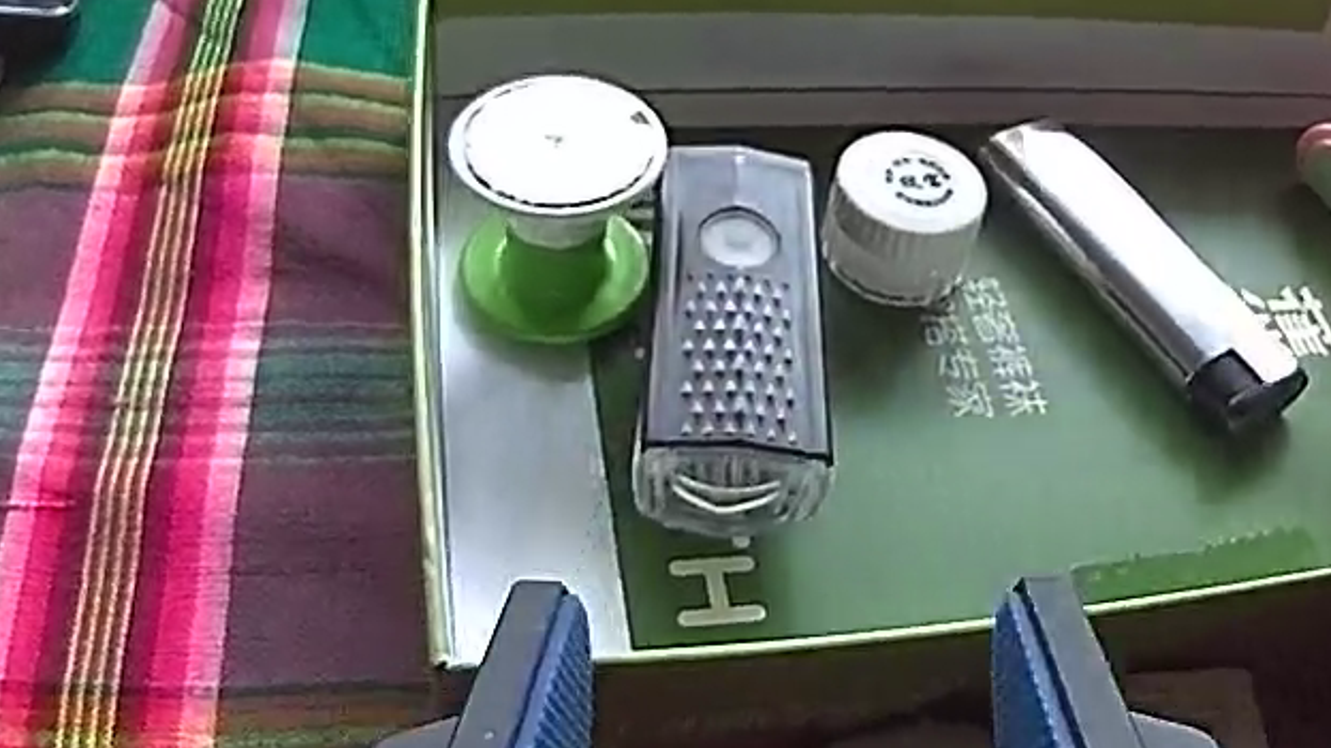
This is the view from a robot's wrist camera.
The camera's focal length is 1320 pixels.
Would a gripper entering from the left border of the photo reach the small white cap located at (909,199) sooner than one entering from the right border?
No.
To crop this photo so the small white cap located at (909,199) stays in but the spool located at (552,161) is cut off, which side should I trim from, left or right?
Left.
